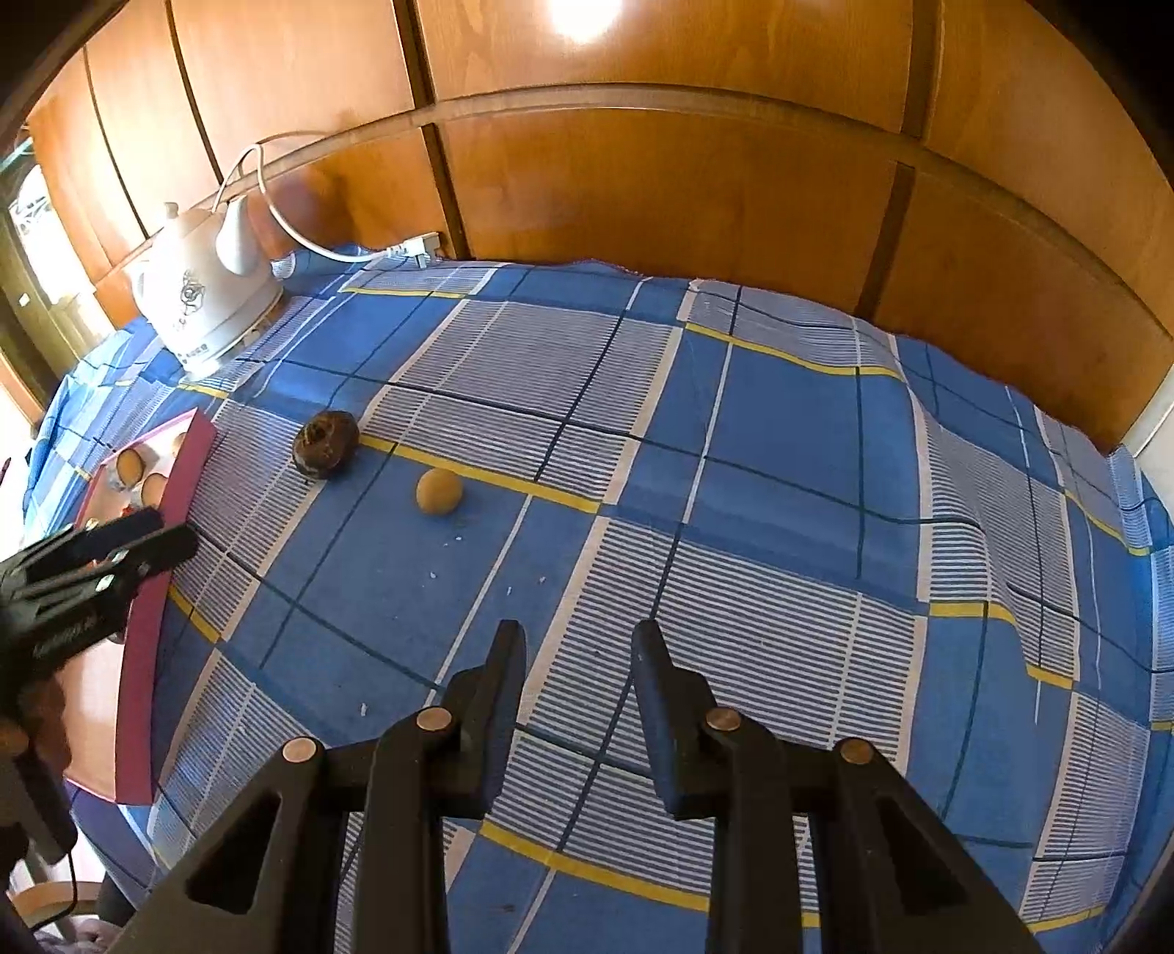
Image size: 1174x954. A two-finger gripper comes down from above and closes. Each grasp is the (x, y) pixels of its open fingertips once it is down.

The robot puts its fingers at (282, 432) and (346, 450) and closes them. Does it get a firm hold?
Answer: No

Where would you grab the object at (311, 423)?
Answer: [[291, 486], [373, 416]]

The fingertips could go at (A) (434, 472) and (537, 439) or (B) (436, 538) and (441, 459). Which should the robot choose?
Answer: B

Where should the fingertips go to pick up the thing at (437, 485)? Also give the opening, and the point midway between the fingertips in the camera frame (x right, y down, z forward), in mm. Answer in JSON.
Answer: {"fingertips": [[404, 520], [478, 474]], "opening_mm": 46, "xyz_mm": [-71, -8, 227]}

